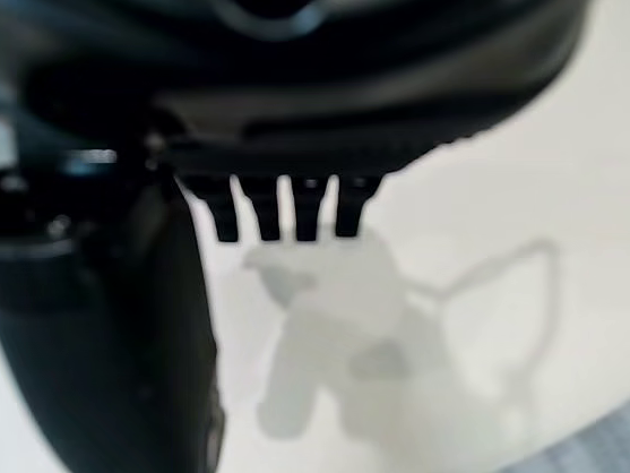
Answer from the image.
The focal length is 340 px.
<question>How far is the surface at (438, 447) located from the surface at (288, 173) in m? Tell me briefly.</question>
<answer>That's roughly 0.248 metres.</answer>
<question>How far is the surface at (415, 298) located from the surface at (436, 400) in m? Tell me briefly.</question>
<answer>That's roughly 0.074 metres.</answer>
<question>How far is the surface at (368, 191) located from the surface at (34, 378) in m? Tell me briefly.</question>
<answer>That's roughly 0.104 metres.</answer>
<question>Depth of the surface at (368, 191) from the viewer in m? Tell me briefly.</question>
<answer>The camera is 0.123 metres from the surface at (368, 191).</answer>
<question>What's the camera-distance offset of the surface at (438, 447) beyond the surface at (288, 173) in m? Tell me briefly.</question>
<answer>Estimated 0.161 metres.</answer>
<question>Estimate the camera's range to the surface at (436, 400). Report lengths in m. Tell me briefly.</question>
<answer>Roughly 0.241 metres.</answer>
<question>Estimate how far from the lens the surface at (34, 378) is. Report lengths in m. Tell me briefly.</question>
<answer>The surface at (34, 378) sits about 0.064 metres away.</answer>
<question>Distance of the surface at (242, 435) from the lens in m? Tell me briefly.</question>
<answer>That's 0.224 metres.</answer>
